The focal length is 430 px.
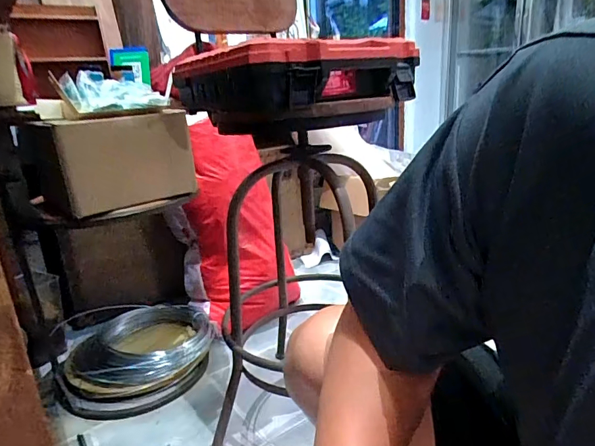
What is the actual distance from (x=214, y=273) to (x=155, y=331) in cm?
28.3

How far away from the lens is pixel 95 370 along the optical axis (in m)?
1.102

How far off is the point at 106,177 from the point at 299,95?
60.4cm

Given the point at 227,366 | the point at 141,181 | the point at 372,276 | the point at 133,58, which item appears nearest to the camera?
the point at 372,276

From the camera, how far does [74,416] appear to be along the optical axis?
104.7cm

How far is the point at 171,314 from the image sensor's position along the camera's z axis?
56.31 inches

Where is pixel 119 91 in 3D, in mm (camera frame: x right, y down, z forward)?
(-394, -291, 946)

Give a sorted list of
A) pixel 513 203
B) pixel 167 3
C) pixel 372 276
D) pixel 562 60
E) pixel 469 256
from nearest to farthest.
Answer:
pixel 562 60 < pixel 513 203 < pixel 469 256 < pixel 372 276 < pixel 167 3

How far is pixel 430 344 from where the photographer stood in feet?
1.059

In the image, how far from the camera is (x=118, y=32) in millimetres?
1710

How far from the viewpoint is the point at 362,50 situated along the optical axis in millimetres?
671

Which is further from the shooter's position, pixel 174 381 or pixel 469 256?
pixel 174 381

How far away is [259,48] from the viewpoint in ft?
1.888

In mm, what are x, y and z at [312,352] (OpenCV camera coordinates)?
(16, 142, 468)

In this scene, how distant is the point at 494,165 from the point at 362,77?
50.7cm

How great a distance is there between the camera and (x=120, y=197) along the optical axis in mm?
1073

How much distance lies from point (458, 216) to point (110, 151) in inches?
34.91

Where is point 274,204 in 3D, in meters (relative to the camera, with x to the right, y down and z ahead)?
(-0.086, -0.069, 1.568)

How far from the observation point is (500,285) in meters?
0.246

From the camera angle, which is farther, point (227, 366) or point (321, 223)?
point (321, 223)

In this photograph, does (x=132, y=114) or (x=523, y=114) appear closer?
(x=523, y=114)

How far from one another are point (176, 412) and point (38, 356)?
0.507m

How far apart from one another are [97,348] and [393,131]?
1598 millimetres
